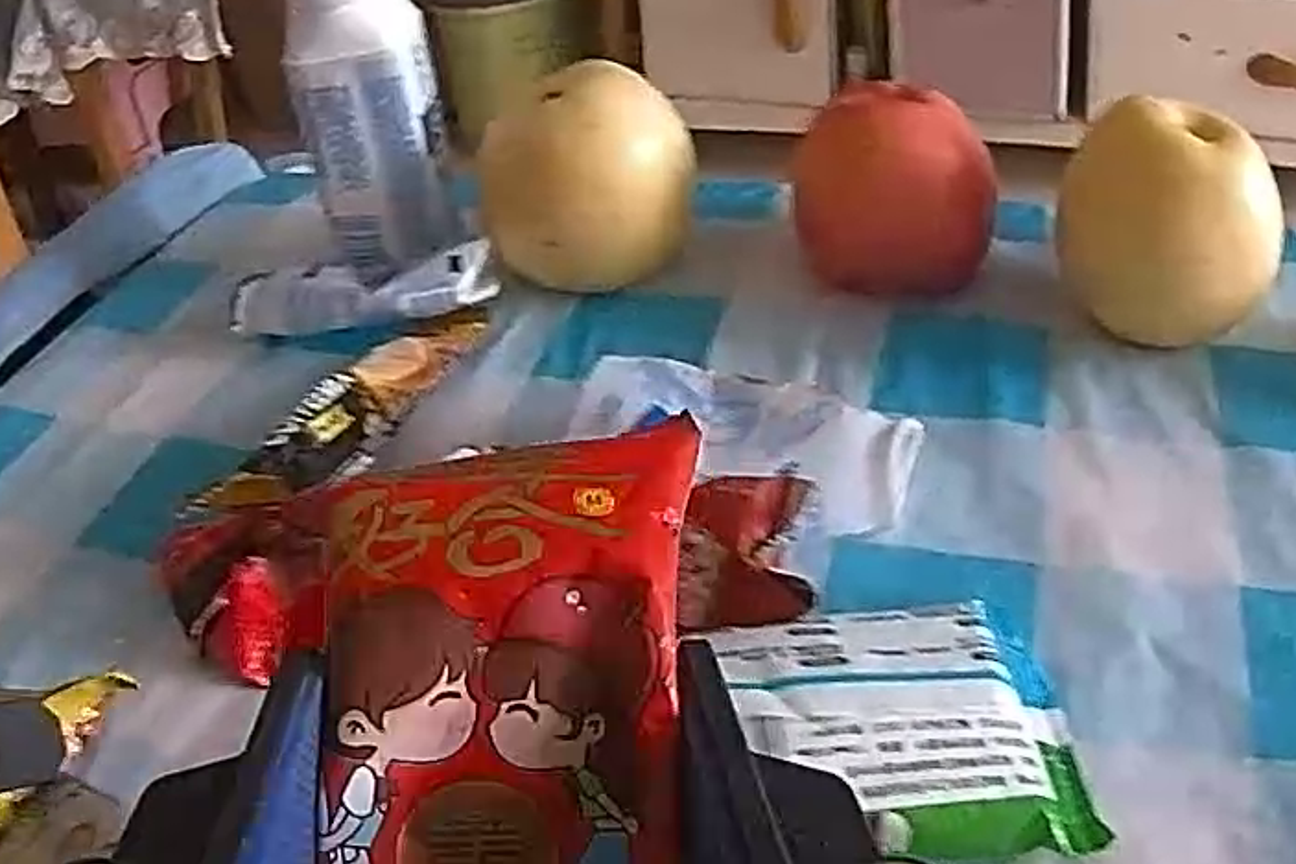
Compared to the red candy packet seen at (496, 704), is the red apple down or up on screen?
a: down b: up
b

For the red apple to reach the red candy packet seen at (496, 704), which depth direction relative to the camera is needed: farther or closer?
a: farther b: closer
b

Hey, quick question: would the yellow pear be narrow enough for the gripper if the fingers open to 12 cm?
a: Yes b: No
a

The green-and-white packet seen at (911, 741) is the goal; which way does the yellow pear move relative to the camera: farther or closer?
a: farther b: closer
b

